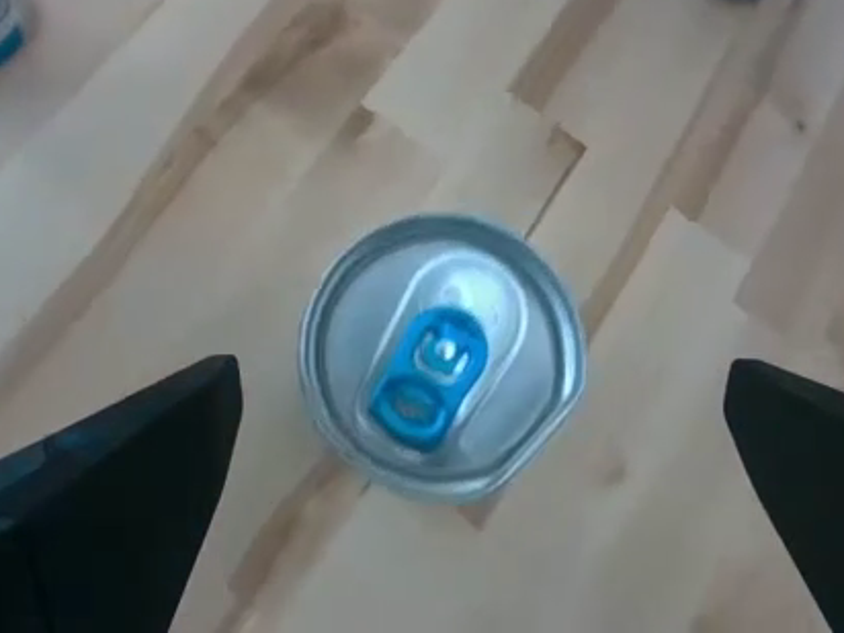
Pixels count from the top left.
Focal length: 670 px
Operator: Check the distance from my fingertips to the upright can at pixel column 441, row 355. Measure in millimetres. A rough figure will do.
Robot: 11 millimeters
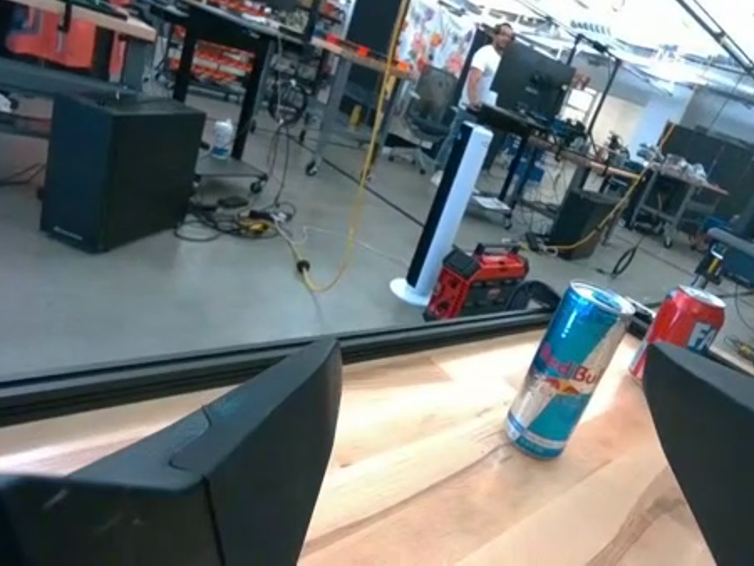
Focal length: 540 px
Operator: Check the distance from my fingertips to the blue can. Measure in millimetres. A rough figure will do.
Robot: 298 millimeters
